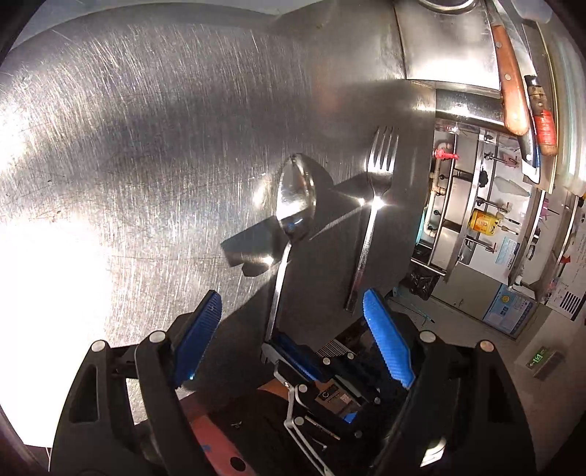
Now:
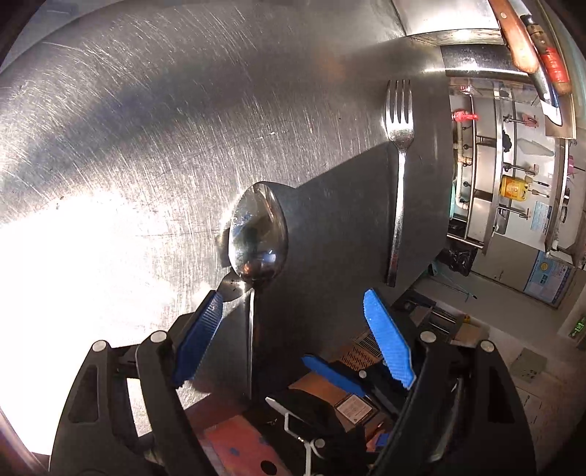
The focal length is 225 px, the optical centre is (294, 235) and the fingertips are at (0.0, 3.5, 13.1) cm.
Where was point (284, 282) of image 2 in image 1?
[257, 304]
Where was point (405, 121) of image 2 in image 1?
[386, 167]
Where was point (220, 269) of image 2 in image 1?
[202, 291]
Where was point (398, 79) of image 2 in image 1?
[388, 125]
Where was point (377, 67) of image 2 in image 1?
[371, 106]
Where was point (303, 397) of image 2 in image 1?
[266, 396]
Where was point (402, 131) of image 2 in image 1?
[382, 174]
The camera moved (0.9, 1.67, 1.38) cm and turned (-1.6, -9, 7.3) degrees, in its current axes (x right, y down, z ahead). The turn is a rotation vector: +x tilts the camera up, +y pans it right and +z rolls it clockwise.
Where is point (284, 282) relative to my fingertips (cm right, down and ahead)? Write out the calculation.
Same point in image 1: (257, 304)
Lens distortion: too large to triangulate
Depth by eye: about 14.2 cm
Right of the camera = (x - centre x) * depth / focal length = (284 - 294) * 14.2 / 225 = -0.6 cm
Down from the camera = (y - centre y) * depth / focal length = (282 - 235) * 14.2 / 225 = 3.0 cm
From the fingertips = (right, down, depth) - fingertips = (-0.6, 3.0, 14.2) - (0.0, 3.5, 13.1) = (-0.6, -0.5, 1.1) cm
Between the fingers? maybe
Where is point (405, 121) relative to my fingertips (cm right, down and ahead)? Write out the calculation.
Same point in image 1: (386, 167)
Lens distortion: too large to triangulate
Depth by eye: about 14.8 cm
Right of the camera: about 9.0 cm
Down from the camera: about -9.2 cm
From the fingertips = (right, down, depth) - fingertips = (9.0, -9.2, 14.8) - (0.0, 3.5, 13.1) = (9.0, -12.7, 1.7) cm
Between the fingers? no
